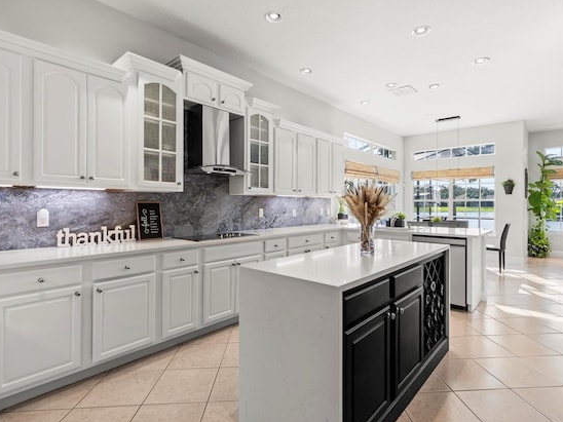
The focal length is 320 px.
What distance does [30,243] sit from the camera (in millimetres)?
2631

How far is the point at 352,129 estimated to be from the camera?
6483 millimetres

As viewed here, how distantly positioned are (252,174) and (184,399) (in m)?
2.54

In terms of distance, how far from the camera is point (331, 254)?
2.29 meters

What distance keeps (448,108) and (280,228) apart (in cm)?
402

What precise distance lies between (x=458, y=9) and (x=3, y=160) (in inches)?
152

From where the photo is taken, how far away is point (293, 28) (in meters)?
3.33

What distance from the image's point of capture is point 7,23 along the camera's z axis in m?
2.55

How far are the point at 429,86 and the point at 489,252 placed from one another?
4.53m

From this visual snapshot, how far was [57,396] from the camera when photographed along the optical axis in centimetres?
230

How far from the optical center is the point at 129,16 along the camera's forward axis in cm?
323

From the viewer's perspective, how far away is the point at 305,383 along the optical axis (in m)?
1.55

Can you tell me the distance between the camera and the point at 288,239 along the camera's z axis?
407 cm

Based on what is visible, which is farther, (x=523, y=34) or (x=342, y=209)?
(x=342, y=209)

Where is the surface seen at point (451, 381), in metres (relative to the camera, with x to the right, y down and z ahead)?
(1.25, 1.25, 2.33)

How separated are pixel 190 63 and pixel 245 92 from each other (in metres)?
1.09

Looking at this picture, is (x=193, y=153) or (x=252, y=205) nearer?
(x=193, y=153)

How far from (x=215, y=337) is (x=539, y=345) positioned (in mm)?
3044

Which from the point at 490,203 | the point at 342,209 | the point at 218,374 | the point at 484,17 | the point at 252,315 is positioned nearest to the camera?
the point at 252,315

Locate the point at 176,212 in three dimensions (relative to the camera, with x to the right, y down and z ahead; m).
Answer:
(-1.12, 0.01, 3.55)

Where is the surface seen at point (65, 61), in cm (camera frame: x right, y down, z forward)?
(-160, -112, 249)

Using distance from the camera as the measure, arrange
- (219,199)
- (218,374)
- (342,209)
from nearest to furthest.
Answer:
(218,374) → (219,199) → (342,209)

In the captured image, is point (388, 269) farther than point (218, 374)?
No
